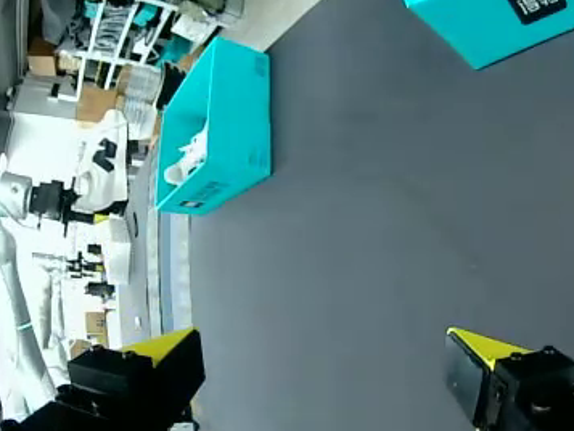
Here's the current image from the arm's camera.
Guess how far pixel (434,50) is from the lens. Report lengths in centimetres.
approximately 36.9 cm

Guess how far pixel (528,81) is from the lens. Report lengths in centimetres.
approximately 26.8 cm

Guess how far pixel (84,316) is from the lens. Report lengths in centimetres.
approximately 379.9 cm

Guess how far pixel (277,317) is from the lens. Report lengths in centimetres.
approximately 60.1 cm

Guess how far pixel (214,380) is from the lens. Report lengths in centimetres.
approximately 82.6 cm

